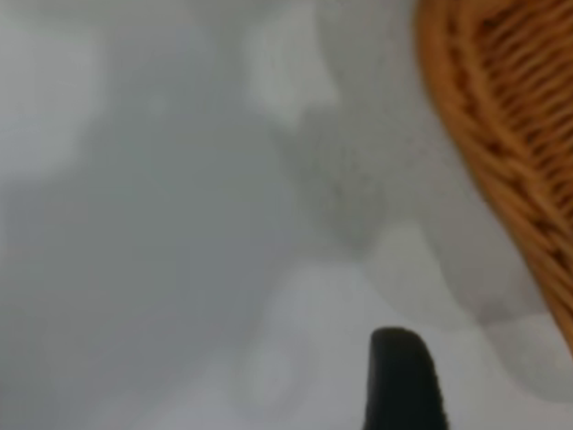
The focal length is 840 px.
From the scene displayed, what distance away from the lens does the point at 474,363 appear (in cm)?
33.0

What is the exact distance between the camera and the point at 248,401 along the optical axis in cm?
31.7

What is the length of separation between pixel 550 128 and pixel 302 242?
0.10 meters

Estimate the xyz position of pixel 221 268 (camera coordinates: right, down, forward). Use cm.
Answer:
(-2.4, 2.0, 30.7)

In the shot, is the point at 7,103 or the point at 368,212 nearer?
the point at 7,103

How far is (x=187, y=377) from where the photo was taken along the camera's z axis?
311mm

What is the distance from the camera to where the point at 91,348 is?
0.993 ft

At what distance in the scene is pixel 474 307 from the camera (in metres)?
0.33

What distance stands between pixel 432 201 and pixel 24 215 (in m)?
0.15

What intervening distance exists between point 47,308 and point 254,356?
7.7cm

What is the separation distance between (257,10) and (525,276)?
0.14 metres

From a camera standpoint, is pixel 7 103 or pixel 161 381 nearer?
pixel 7 103

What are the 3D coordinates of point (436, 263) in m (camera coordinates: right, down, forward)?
(0.057, 0.018, 0.321)

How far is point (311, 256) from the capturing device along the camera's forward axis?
0.31 m

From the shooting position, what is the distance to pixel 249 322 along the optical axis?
0.31 m

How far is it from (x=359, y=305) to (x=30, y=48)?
0.15 m

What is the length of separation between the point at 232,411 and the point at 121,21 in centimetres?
14.8

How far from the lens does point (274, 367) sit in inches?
12.45

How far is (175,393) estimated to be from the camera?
0.31 m

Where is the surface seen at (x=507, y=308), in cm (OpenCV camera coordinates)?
(8.5, 3.6, 32.9)
